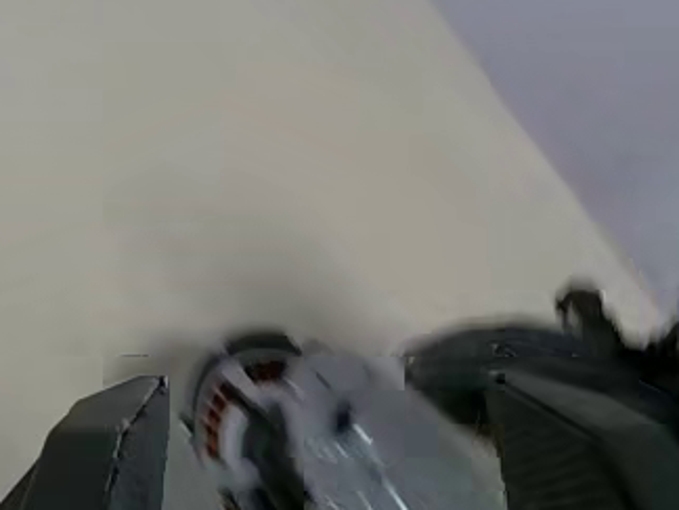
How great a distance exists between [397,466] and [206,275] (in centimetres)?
10.9

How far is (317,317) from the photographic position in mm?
307

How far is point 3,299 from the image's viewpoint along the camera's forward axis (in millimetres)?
205

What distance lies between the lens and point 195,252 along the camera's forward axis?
0.917 feet

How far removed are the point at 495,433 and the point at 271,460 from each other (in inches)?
3.82

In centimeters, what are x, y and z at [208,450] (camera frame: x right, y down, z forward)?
(-3.2, 4.7, 19.5)

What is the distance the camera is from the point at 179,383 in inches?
9.21

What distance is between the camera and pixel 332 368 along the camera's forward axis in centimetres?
21.0

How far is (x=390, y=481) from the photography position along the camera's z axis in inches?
7.44

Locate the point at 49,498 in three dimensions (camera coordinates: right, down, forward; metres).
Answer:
(-0.025, 0.021, 0.067)

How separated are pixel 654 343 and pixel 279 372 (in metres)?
0.10

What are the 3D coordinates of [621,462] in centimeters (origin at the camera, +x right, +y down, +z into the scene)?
(2.5, 1.9, 7.6)

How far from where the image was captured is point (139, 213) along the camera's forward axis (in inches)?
10.63

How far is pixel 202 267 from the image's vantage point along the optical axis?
10.88 inches

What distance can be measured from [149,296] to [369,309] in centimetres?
11.4

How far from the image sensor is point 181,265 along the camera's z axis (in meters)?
0.27
